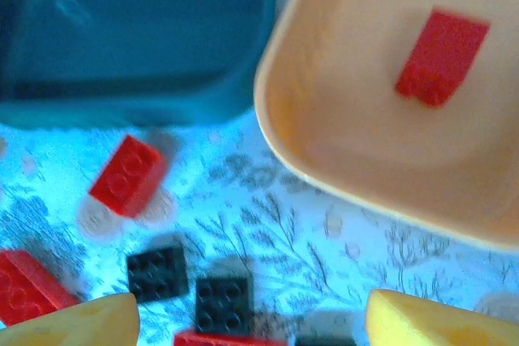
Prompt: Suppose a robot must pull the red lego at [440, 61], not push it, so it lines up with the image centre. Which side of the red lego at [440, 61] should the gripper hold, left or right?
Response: Left

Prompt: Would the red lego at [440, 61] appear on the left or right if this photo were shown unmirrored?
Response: Right

